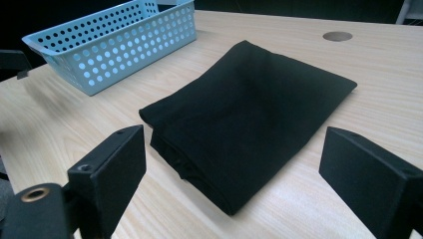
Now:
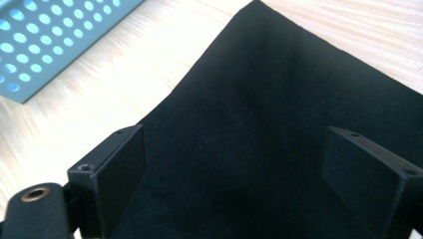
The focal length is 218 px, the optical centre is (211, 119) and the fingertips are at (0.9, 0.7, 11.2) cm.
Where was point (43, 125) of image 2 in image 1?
[107, 105]
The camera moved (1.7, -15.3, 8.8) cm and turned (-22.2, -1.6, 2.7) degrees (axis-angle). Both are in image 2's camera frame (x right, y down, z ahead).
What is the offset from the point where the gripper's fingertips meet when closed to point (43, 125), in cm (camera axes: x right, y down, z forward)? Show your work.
Match in image 1: (107, 105)
Lens distortion: small
With the camera's turn undone = (107, 105) rotated by (22.2, 1.6, -2.7) degrees = (101, 20)
Disparity in y = 20 - 125 = -105 px
Pixels from centre = 20 - 119 = -99 px
Depth = (focal length * move down - pixels from centre * move ahead) / disparity = (218 * (-15.3) - (-99) * 8.8) / (-105) = (-3335.4 - (-871.2)) / (-105) = -2464.2 / (-105) = 23.5 cm
Right of the camera ~ -18.3 cm
Down from the camera ~ 0.7 cm
From the fingertips = (right, down, depth) - fingertips = (-18.3, 0.7, 23.5) - (0.9, 0.7, 11.2) = (-19.2, 0.0, 12.3) cm
Is that point where the fingertips would close? no
